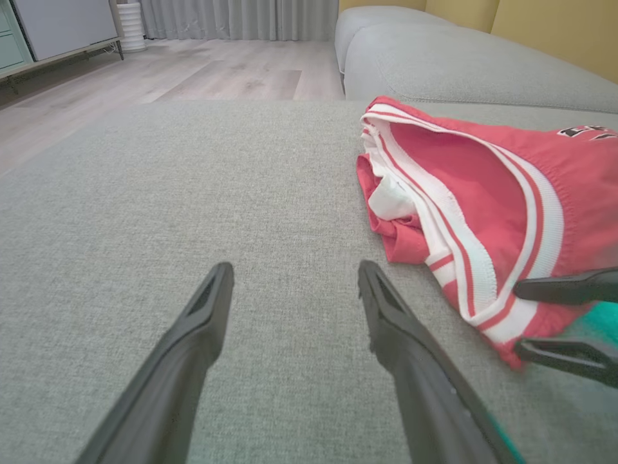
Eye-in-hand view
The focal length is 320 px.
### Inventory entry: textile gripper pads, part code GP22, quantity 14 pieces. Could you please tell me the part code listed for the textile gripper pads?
The part code is GP22.

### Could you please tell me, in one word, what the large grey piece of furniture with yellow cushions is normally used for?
Sitting

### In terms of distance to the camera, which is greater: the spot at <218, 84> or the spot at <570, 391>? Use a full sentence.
Measured from the camera, the farther of the spot at <218, 84> and the spot at <570, 391> is the spot at <218, 84>.

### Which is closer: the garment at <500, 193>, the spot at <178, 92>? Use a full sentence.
In the depth comparison of the garment at <500, 193> and the spot at <178, 92>, the closer one is the garment at <500, 193>.

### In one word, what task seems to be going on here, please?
Folding

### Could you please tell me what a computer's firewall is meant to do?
Block unwanted network traffic

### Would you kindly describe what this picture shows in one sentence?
Dark gripper fingers are at work over a grey fabric surface, where a red garment with white stripes lies on the right, with yellow cushions, a cabinet and a wooden floor behind.

